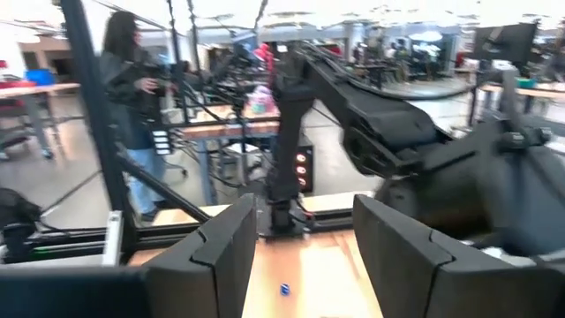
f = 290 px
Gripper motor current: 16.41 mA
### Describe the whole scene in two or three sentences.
Two dark gripper fingers reach over a light wooden table where a small blue object lies. A black robot arm and a black metal frame stand beyond it. Behind them is a large, bright room with tables, equipment and a person in a dark jacket and blue jeans standing on the left.

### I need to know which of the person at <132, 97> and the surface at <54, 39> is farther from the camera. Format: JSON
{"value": "surface at <54, 39>"}

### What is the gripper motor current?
The gripper motor current is 16.41 mA.

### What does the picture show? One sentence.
A gripper points down at a wooden tabletop with a small blue object on it, with a black robot arm and a busy workspace behind.

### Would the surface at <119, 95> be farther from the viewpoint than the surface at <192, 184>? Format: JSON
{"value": false}

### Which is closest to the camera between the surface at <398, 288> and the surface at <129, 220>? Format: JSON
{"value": "surface at <398, 288>"}

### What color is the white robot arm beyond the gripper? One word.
Black

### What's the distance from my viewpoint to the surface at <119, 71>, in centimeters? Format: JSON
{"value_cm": 175}

